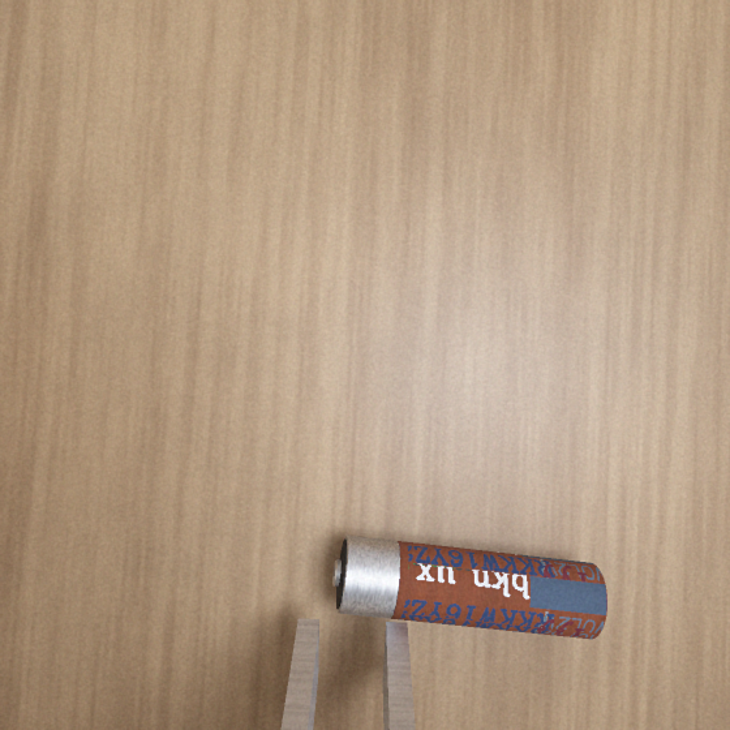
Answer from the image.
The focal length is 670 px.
the battery at (469, 588) distance from lens	12 centimeters
the surface at (701, 612) depth value	14 centimeters
real distance the battery at (469, 588) to the surface at (150, 525)	6 centimeters
the surface at (701, 133) camera range	15 centimeters
the surface at (531, 699) depth from viewpoint	14 centimeters
depth of the surface at (492, 3)	14 centimeters
viewer distance to the surface at (712, 658)	14 centimeters
